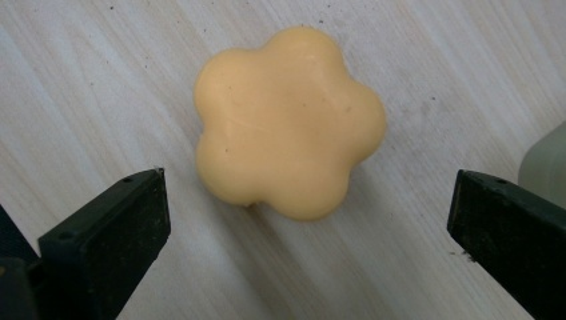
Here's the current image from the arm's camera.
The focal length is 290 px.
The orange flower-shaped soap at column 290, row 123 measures 57mm across.
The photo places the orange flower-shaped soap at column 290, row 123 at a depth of 89mm.
